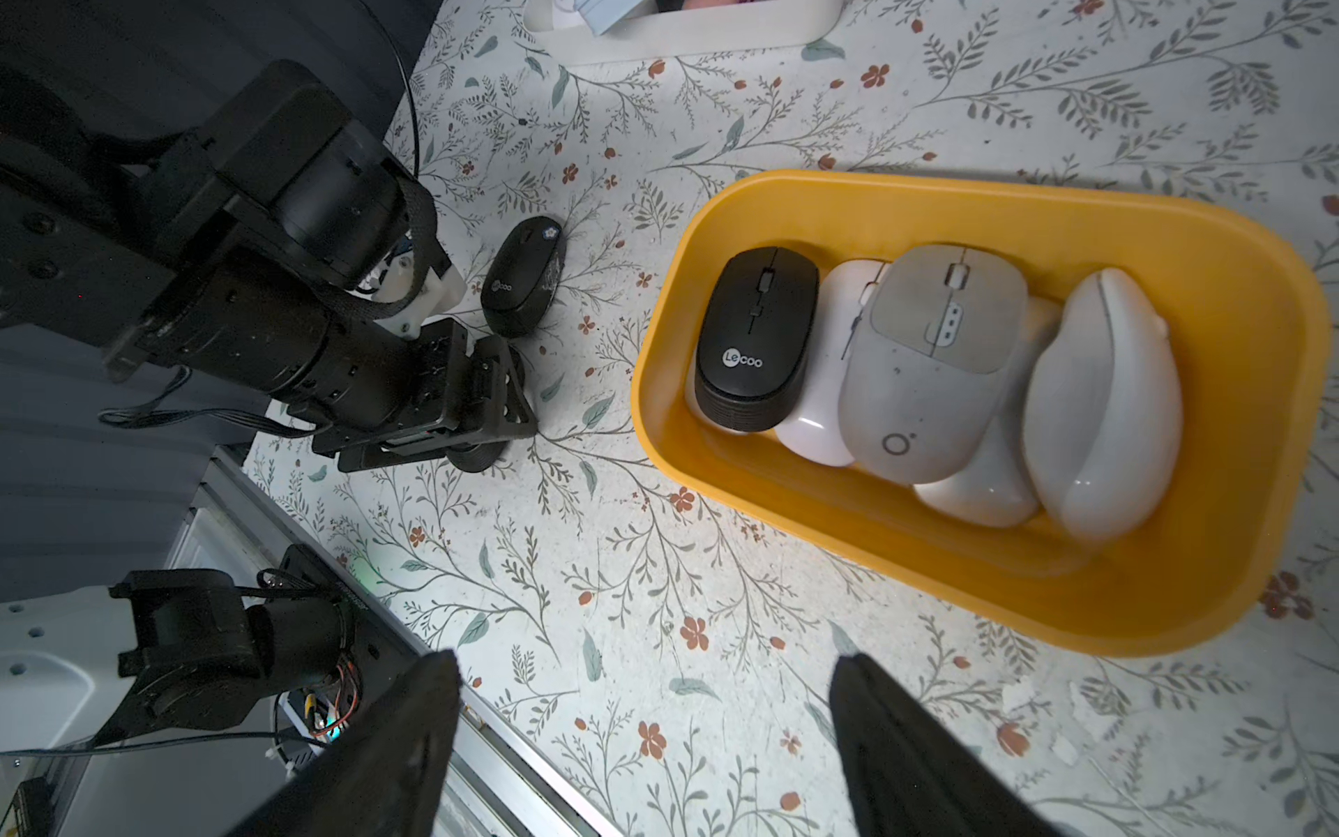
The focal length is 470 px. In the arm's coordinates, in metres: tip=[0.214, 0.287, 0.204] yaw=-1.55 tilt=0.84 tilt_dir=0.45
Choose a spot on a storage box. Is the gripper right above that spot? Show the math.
Storage box: at (798, 187)
Where the gripper would land: (795, 600)
Offset right in the picture ≈ 0.026 m
Offset up in the picture ≈ 0.198 m
Picture right, in the arm's axes = (cos(yaw), sin(yaw)) = (cos(-1.55), sin(-1.55)) = (0.021, -1.000)
Picture up, in the arm's axes = (-sin(yaw), cos(yaw)) = (1.000, 0.021)
Move = offset right × picture right + offset up × picture up = 0.026 × (0.021, -1.000) + 0.198 × (1.000, 0.021) = (0.199, -0.022) m
New position = tip + move = (0.214, 0.287) + (0.199, -0.022) = (0.413, 0.265) m
Length of the move = √(0.199² + (-0.022)²) = 0.200 m
Lined up (within 0.02 m)? 0.200 ≥ 0.02, so no
